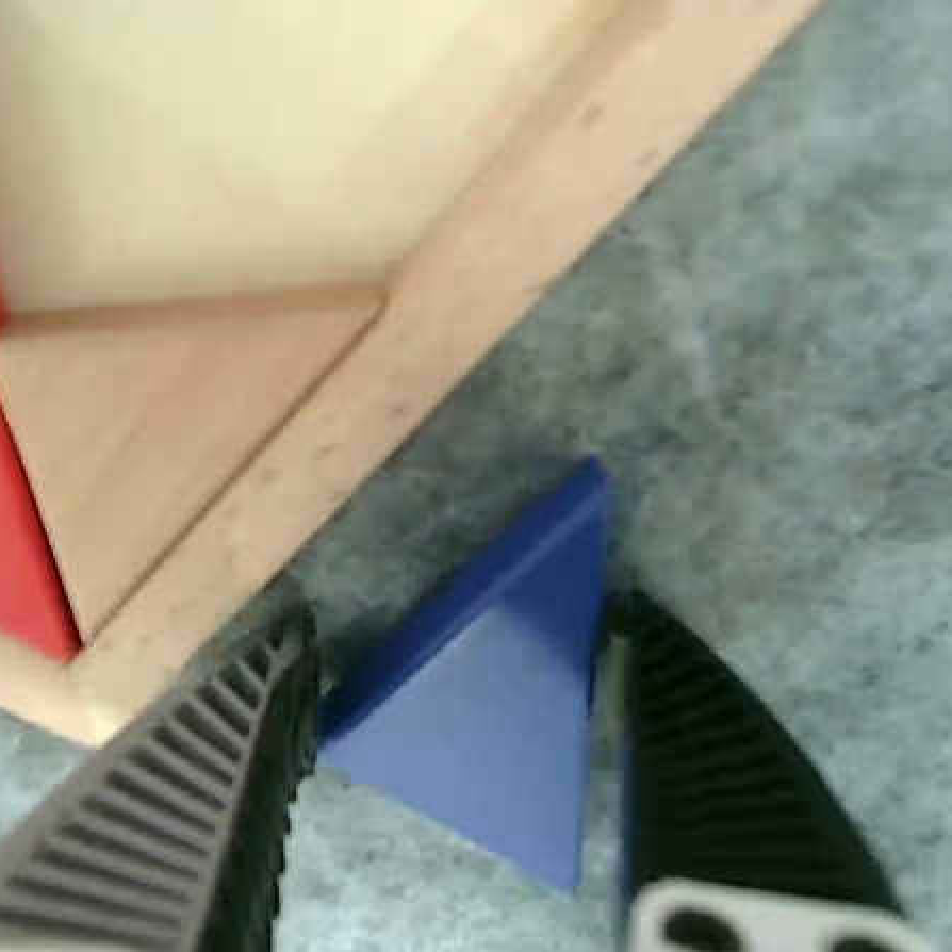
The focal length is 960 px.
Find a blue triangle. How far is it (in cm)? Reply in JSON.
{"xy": [465, 714], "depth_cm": 11.4}
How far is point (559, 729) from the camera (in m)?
0.117
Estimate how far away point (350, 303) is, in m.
0.088
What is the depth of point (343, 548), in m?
0.110
